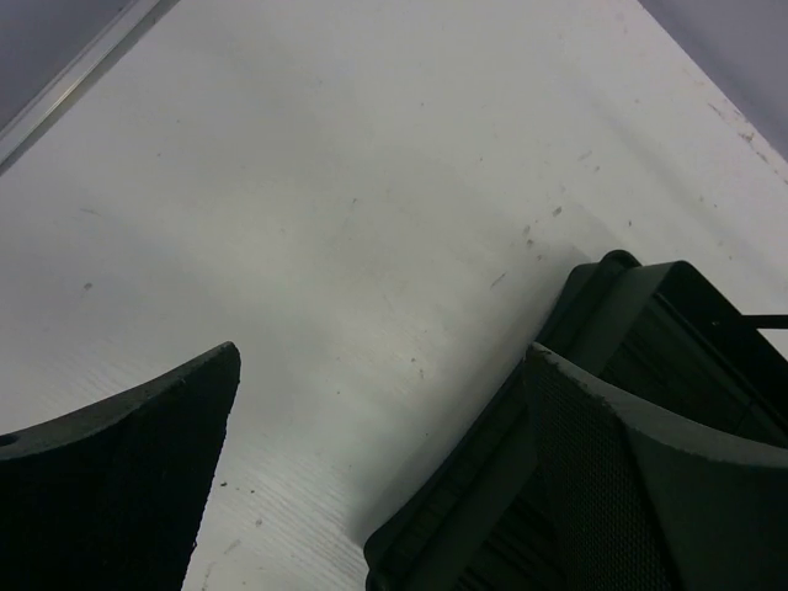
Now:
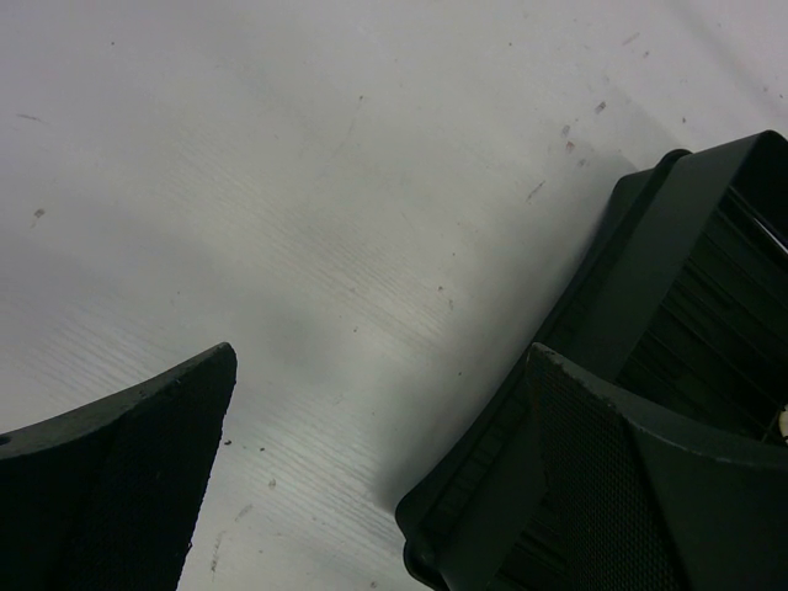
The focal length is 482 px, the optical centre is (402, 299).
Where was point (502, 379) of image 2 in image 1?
[463, 440]
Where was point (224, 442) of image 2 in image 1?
[220, 484]
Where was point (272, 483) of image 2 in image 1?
[259, 522]
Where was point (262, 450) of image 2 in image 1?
[253, 492]
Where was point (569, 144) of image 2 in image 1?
[529, 241]
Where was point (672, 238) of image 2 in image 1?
[598, 334]
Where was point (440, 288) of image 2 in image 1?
[412, 360]
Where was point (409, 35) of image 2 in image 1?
[397, 150]
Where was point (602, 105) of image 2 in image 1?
[559, 209]
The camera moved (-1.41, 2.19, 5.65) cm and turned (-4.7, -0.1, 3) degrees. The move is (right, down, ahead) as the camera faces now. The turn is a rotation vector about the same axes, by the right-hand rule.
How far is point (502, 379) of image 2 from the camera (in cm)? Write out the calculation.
In image 1: (463, 440)
Lens distortion: small
Without the rotation = (463, 440) rotated by (4.7, 0.1, -3) degrees = (469, 395)
Disparity in x = 469 − 502 = -33 px
Pixels from centre = 469 − 402 = 67 px
Depth = (focal length × move right − pixels from centre × move ahead) ÷ disparity = (482 × (-1.41) − 67 × 5.65) ÷ (-33) = (-679.62 − 378.55) ÷ (-33) = -1058.17 ÷ (-33) = 32.1 cm
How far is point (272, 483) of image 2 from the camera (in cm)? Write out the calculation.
In image 1: (259, 522)
Lens distortion: small
Without the rotation = (259, 522) rotated by (4.7, 0.1, -3) degrees = (275, 482)
Disparity in x = 275 − 272 = 3 px, too small to triangulate
Depth by eye ≈ 27.8 cm
